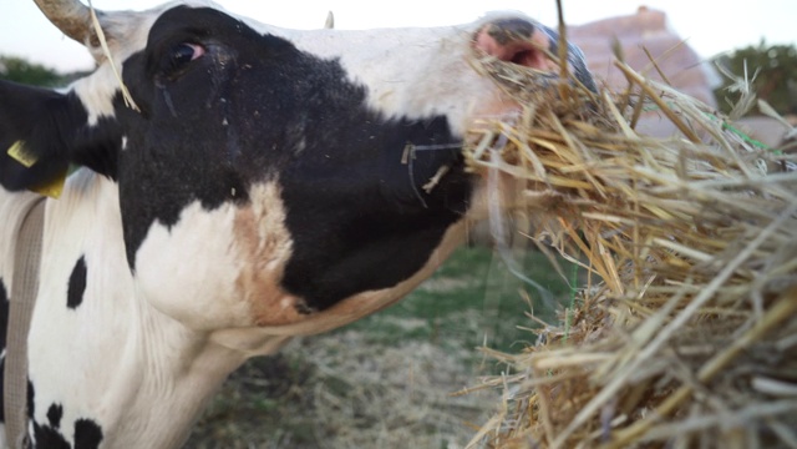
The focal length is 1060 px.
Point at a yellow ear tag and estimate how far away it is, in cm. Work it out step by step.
Pixel: (29, 162)
Opposite edges: (11, 145), (60, 195)
Apparent size = √((60 − 11)² + (195 − 145)²) = 70 px
Physical size ≈ 6.5 cm
Distance from the camera = focal length × physical size / apparent size = 1060 × 6.5 / 70 = 98.4 cm
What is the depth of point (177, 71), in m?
0.926
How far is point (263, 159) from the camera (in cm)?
88.0
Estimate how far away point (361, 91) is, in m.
0.862
